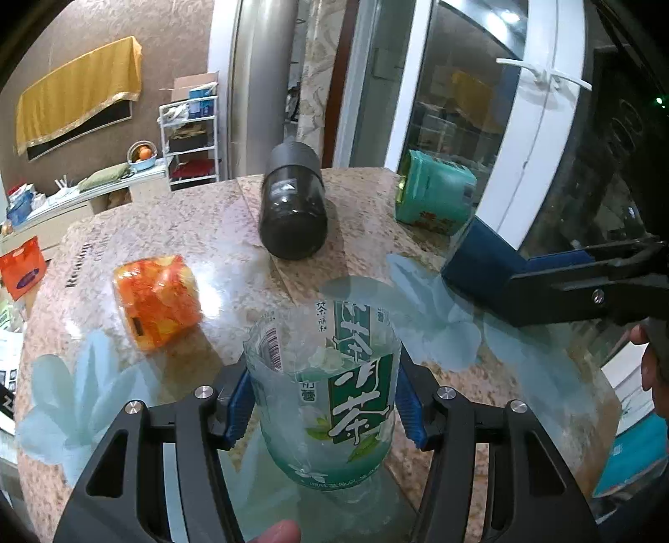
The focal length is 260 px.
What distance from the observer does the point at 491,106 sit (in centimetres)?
99.9

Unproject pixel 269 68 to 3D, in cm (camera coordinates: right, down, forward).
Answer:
(-34.0, -119.4, 107.5)

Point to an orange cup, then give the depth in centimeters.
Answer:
(157, 301), 13.7 centimeters

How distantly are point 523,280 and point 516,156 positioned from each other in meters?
0.539

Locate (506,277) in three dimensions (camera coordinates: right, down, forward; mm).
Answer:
(178, 0, 214)

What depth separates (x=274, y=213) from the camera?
21.9 cm

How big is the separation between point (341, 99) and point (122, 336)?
1574mm

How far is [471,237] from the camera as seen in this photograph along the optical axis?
0.722 ft

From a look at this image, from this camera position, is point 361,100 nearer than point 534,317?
No

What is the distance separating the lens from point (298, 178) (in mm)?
245

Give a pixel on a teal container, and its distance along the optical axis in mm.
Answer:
(435,196), 291 mm

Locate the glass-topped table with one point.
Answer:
[201,234]

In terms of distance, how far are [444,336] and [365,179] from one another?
34.4 centimetres

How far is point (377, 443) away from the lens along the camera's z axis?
0.088m

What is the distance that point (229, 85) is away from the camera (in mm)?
1118

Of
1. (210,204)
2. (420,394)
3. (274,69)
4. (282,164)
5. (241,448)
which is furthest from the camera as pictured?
(274,69)

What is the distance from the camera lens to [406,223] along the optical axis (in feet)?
1.137

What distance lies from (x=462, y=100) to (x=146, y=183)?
2.072m

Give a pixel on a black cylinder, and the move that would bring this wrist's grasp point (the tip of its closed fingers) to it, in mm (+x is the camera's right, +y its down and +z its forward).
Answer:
(293, 205), offset (-32, -99, 89)

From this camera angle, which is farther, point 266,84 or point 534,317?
point 266,84

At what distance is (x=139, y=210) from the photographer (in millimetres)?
305
